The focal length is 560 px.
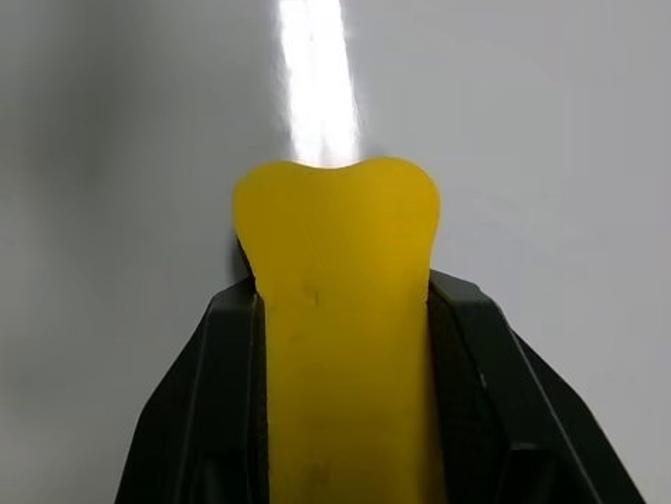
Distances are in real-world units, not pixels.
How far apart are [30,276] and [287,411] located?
0.057 metres

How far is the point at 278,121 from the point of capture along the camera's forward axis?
0.381 ft

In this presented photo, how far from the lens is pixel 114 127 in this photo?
4.28 inches

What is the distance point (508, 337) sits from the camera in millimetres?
76

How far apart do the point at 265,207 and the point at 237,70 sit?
0.041 metres

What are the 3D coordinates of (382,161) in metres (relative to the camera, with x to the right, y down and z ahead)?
(0.008, -0.015, 0.096)

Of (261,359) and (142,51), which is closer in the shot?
(261,359)

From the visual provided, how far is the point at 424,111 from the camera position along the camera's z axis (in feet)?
0.399

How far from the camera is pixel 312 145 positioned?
11.7 centimetres

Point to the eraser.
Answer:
(336, 331)

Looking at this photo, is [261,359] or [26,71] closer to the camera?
[261,359]

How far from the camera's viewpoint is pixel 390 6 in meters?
0.123

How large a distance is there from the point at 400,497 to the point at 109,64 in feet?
0.316

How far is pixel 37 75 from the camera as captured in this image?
4.20 inches

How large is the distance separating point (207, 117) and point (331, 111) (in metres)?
0.026

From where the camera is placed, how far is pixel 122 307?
0.103 m

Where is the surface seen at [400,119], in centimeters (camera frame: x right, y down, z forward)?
(1.4, -2.8, 12.0)
